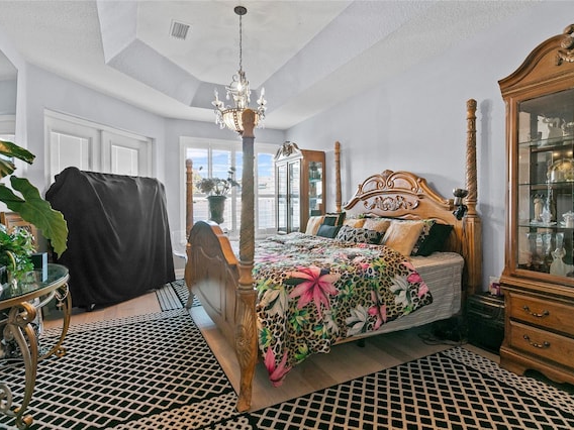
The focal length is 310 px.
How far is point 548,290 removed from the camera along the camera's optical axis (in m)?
2.02

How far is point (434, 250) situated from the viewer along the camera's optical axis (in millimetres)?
2843

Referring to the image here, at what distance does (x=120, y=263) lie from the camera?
12.1ft

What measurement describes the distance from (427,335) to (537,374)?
79 cm

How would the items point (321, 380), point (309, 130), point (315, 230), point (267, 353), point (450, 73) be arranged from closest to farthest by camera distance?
point (267, 353), point (321, 380), point (450, 73), point (315, 230), point (309, 130)

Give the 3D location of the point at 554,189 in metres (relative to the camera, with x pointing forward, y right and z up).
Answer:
(2.14, 1.81, 0.17)

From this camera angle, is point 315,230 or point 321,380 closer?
point 321,380

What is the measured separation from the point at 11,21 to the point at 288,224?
392 cm

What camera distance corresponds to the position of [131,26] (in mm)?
3018

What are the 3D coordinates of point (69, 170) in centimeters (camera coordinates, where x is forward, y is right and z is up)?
(335, -237, 49)

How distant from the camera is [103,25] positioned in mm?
2694

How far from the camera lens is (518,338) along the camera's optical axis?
2170mm

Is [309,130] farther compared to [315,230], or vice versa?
[309,130]

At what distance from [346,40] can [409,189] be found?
65.2 inches

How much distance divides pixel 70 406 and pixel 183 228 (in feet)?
11.6

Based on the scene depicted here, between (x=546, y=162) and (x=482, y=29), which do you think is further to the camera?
(x=482, y=29)

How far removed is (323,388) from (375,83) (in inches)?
132

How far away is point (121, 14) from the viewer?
2.81 meters

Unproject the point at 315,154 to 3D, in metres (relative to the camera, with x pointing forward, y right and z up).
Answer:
(4.82, 0.44, 0.93)

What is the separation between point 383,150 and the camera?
3.86 m

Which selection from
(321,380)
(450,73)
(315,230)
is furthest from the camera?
(315,230)

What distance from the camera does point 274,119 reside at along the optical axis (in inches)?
208

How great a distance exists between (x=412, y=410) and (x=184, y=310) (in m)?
2.43
